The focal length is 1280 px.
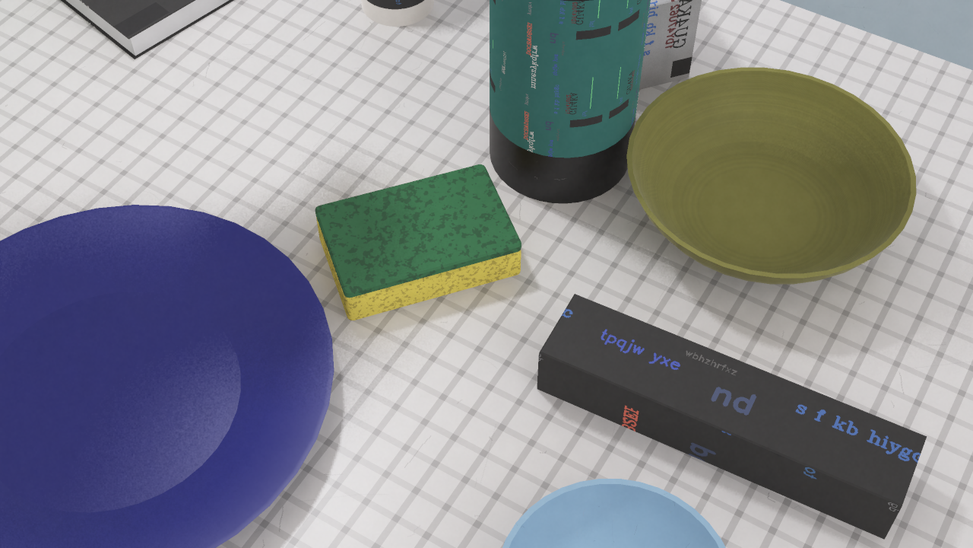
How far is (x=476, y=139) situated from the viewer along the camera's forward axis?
0.806 metres

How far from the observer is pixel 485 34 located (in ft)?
2.843

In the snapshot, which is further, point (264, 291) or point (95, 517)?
point (264, 291)

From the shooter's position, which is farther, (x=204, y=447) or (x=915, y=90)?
(x=915, y=90)

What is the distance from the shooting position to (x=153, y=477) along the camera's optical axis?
65.3cm

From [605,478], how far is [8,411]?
0.316 metres

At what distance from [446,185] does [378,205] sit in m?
0.042

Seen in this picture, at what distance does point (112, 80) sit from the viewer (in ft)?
2.753

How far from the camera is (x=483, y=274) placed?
2.377ft

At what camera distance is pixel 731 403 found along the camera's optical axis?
64.3 centimetres

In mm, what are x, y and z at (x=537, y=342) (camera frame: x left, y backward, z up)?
(-28, -709, -38)

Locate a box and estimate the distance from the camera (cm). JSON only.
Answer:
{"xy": [731, 415], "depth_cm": 63.8}

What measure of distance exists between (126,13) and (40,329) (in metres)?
0.249

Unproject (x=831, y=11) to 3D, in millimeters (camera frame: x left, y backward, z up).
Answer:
(-290, -1076, 220)

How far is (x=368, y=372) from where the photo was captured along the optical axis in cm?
69.7

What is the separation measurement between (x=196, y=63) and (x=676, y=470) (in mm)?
421

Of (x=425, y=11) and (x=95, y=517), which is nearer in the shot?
(x=95, y=517)

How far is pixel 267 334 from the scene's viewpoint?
70.0 centimetres
